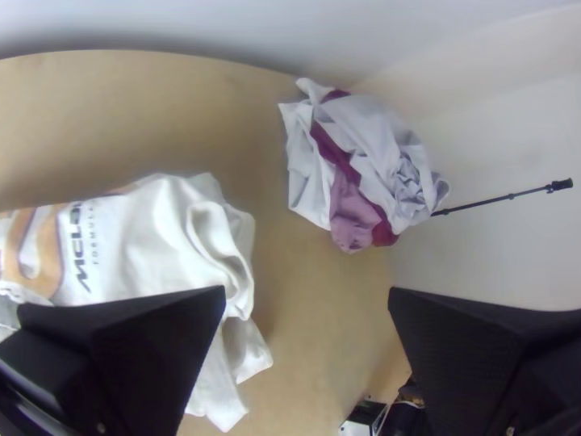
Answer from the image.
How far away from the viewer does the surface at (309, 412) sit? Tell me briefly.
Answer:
35.3cm, roughly.
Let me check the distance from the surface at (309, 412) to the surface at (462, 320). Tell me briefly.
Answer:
Roughly 40.2cm.
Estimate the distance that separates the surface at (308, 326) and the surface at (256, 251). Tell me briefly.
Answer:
About 14.3cm, straight-line.
